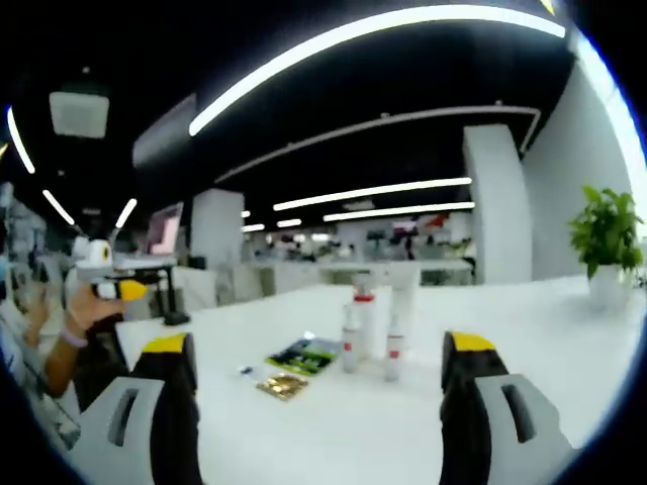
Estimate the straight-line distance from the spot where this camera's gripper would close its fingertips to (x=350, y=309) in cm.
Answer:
23.9

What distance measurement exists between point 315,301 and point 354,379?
1.975ft

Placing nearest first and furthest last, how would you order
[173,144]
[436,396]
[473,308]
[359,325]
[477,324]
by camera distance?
[436,396] < [359,325] < [477,324] < [473,308] < [173,144]

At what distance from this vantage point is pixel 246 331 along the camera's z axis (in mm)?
528

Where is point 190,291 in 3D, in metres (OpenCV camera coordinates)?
(-1.334, 0.505, 1.869)

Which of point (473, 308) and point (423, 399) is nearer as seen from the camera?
point (423, 399)

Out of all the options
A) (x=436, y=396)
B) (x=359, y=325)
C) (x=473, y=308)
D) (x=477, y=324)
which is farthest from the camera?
(x=473, y=308)

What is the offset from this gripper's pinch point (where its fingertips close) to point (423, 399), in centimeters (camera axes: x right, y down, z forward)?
(13.3, 16.7, 8.9)

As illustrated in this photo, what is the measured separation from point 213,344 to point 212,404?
0.780 feet

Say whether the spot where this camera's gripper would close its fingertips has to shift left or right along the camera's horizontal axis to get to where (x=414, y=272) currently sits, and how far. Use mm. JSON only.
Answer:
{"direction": "right", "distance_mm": 148}

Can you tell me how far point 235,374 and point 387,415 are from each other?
0.865 ft

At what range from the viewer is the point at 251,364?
0.354 meters

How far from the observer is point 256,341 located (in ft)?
1.538

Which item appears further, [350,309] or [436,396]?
[350,309]

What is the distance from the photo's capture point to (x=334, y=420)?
20.2 cm

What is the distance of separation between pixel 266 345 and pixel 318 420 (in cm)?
27.8

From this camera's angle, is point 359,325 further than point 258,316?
No

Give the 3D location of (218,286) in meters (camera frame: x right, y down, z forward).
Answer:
(-1.160, 0.504, 2.215)

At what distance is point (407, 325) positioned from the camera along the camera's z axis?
28.9cm

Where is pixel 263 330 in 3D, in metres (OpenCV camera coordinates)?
(-0.158, 0.244, 0.541)

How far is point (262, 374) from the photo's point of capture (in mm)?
320

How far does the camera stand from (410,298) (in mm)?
332

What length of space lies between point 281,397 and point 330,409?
2.99 inches

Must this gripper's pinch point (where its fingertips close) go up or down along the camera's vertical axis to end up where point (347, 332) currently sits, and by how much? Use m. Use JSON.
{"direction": "down", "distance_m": 0.095}

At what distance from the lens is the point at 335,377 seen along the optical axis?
0.314 metres

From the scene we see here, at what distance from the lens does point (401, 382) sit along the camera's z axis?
27.4 cm

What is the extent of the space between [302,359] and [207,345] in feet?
0.771
